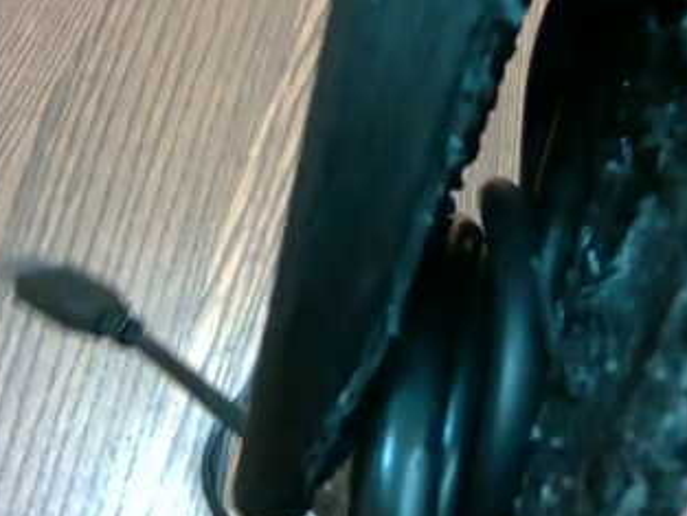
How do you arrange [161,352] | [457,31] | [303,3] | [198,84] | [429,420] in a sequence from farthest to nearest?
[303,3]
[198,84]
[161,352]
[429,420]
[457,31]

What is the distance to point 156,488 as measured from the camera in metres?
0.305

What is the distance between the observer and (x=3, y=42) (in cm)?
43.7

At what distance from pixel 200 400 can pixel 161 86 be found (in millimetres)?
187

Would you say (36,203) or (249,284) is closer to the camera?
(249,284)

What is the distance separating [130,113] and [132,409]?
170 millimetres

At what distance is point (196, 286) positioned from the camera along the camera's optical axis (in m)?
0.350

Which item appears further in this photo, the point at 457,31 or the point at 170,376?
the point at 170,376

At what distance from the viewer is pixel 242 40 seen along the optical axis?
43.0cm

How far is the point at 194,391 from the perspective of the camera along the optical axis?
1.064 feet

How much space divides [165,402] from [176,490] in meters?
0.039

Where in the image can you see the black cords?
(457,449)

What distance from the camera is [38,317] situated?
34.7cm

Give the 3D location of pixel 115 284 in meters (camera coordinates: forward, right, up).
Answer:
(0.354, -0.107, -0.013)

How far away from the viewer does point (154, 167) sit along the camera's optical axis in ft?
1.269

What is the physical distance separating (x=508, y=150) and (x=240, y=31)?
17.4 centimetres

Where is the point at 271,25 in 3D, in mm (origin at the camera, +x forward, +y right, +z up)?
(435, -42, 138)

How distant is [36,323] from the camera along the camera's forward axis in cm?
34.6
